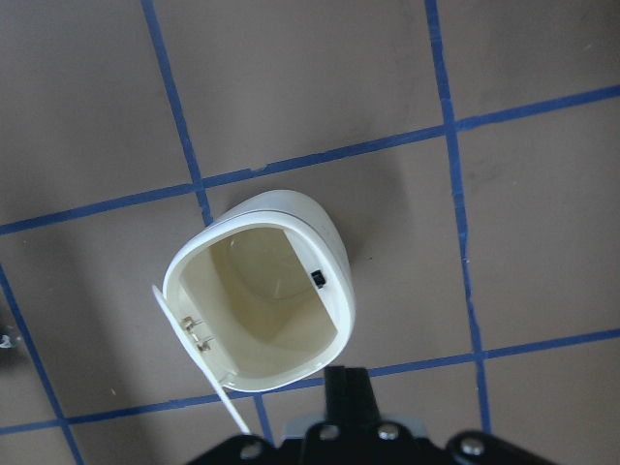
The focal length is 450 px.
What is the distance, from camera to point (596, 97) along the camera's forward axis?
393 mm

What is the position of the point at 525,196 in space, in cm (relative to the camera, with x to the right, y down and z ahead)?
(19.7, -3.1, 42.1)

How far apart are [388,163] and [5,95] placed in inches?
14.37

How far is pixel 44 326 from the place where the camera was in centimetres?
48.8

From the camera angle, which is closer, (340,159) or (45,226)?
(340,159)

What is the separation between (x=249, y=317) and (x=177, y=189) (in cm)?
14.3

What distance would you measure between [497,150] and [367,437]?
358 millimetres

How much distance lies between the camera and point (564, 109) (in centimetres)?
39.7

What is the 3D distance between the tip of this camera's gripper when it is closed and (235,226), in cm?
17.0

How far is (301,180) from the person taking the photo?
0.428 meters

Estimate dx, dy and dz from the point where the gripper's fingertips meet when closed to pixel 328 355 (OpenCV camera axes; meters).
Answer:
(-0.001, 0.032, 0.167)

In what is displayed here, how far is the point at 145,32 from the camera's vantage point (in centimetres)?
39.5

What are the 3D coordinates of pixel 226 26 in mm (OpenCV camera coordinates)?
(-78, -178, 392)

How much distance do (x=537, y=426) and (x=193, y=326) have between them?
0.398 meters

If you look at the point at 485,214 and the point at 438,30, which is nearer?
the point at 438,30

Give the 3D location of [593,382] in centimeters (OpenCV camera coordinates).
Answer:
(29.4, 16.2, 47.1)

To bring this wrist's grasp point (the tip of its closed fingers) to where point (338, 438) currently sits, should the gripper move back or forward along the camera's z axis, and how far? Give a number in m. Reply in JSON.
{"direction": "back", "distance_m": 0.049}

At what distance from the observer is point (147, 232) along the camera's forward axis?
0.450m

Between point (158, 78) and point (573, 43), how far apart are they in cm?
36.6

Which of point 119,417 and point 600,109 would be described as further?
point 119,417

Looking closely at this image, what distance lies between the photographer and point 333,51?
0.394 metres

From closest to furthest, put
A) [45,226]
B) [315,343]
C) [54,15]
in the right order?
[315,343] < [54,15] < [45,226]

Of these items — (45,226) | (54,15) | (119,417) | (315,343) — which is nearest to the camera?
(315,343)

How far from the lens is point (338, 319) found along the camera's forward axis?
12.52 inches

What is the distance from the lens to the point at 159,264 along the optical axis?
46.0 cm

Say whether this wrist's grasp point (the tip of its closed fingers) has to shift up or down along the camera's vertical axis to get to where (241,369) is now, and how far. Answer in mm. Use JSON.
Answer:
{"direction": "down", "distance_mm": 49}

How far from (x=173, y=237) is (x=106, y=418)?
245mm
